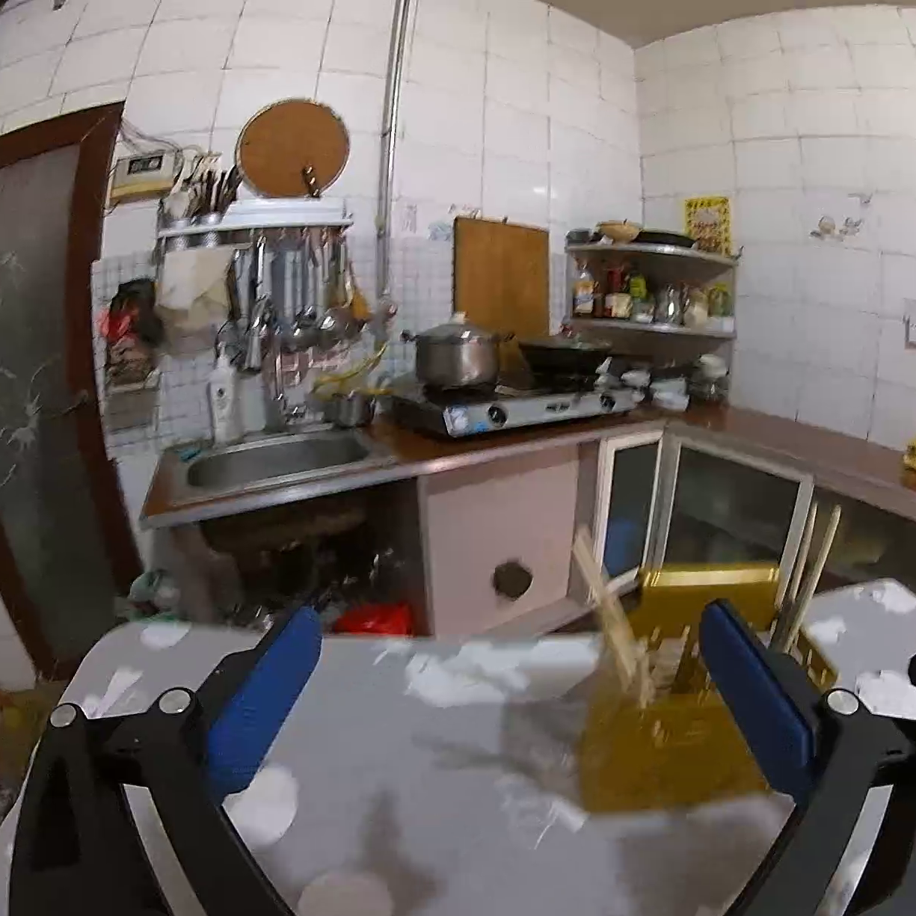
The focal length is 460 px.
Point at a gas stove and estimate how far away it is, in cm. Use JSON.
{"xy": [517, 403], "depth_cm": 121.1}
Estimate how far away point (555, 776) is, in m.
0.294
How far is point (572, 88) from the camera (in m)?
1.538
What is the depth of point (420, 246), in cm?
141.5
